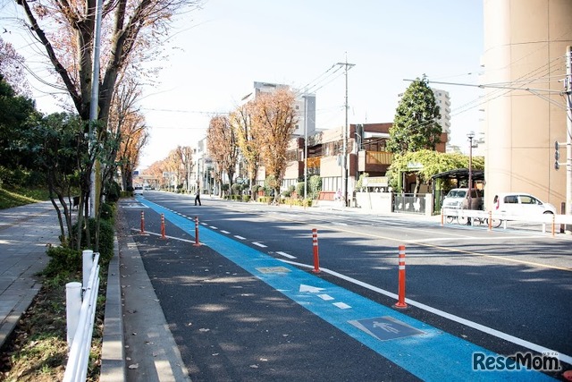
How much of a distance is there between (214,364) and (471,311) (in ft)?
12.7

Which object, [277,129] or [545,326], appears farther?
[277,129]

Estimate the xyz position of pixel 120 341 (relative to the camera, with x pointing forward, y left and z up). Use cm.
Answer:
(500, 182, -165)

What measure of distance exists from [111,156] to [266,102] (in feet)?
142

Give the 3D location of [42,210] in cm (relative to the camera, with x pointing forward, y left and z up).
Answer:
(2648, 1419, -115)

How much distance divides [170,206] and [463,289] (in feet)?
117

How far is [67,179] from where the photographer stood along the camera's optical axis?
9.18 metres

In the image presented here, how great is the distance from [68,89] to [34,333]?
7.66 metres

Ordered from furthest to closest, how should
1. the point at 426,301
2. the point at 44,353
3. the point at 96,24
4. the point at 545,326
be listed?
the point at 96,24
the point at 426,301
the point at 545,326
the point at 44,353

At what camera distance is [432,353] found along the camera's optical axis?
4.92 metres

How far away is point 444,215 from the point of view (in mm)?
26625

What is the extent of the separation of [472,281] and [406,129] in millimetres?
37501

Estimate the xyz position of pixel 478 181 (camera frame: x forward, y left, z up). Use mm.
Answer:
(39750, -16839, 860)

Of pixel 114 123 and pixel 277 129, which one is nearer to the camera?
pixel 114 123

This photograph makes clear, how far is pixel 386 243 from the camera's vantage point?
14281mm

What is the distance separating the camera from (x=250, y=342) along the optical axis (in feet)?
17.6

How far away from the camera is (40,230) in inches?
634

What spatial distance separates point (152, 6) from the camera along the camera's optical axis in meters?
11.5

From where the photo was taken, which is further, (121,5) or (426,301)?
(121,5)

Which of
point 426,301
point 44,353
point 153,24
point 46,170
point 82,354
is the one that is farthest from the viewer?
point 153,24

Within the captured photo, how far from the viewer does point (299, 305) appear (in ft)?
22.9

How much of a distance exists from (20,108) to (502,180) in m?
31.0

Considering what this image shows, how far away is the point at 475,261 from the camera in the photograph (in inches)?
432
